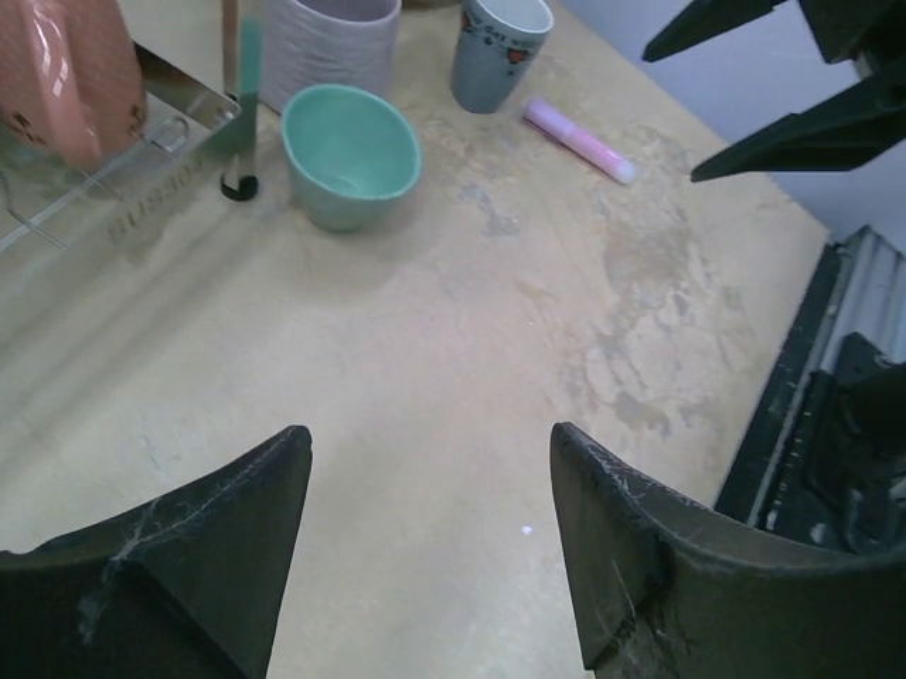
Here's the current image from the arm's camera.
Input: If the wrist camera were remounted upside down, on which side of the teal cup near (354, 154) would the gripper show up in its photos, left or right?
a) left
b) right
Output: a
Input: To check whether a tray fits between them, you run a ruler from the grey-blue cup near (501, 31) toward the teal cup near (354, 154). Which way in the picture does it point, right or left?
a) right
b) left
Output: b
Input: Horizontally in the camera view, the space between the grey cup near (319, 41) and the grey-blue cup near (501, 31) lies on which side of the grey-blue cup near (501, 31), right or left?
a) left
b) right
Output: a
